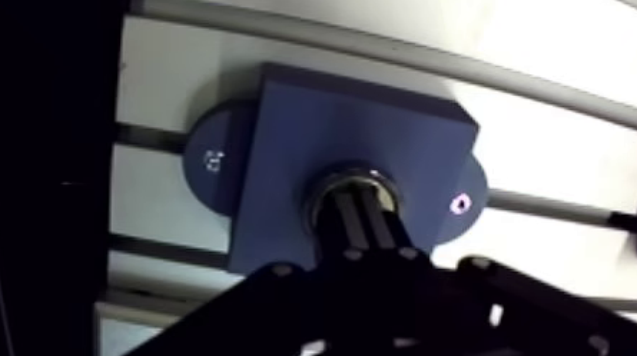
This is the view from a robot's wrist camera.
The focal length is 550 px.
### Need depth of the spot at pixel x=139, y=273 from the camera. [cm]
Close to 23 centimeters.

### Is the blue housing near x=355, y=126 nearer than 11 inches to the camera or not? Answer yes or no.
yes

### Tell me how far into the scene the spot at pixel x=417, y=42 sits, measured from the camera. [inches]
I'd estimate 8 inches.

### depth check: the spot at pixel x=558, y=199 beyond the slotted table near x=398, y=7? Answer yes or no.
yes

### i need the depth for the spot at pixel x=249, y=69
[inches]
Around 8 inches.

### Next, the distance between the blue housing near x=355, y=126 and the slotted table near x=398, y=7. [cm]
Roughly 5 centimeters.

